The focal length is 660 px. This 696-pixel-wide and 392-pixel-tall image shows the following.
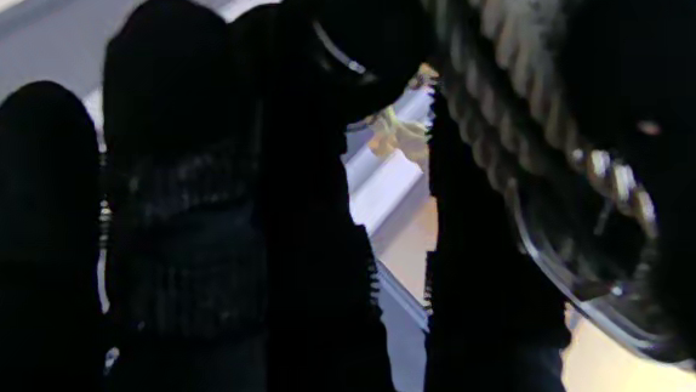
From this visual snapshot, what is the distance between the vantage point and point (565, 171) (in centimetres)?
9.7

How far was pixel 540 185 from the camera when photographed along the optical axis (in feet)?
0.33

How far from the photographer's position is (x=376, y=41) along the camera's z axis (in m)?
0.10

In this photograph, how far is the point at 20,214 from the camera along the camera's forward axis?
0.11m

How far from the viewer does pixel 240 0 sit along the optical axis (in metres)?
0.53

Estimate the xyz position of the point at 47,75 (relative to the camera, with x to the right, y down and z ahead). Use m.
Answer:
(-0.200, -0.080, 0.423)

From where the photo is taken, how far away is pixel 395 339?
1.507ft

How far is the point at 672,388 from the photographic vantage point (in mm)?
553

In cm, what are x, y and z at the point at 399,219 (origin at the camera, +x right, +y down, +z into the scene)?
(3.7, 1.6, 49.6)

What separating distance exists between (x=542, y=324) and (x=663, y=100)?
0.196 ft

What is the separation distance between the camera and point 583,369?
525 mm

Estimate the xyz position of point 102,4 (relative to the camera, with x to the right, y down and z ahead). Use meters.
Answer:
(-0.180, -0.140, 0.464)

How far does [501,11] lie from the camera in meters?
0.09
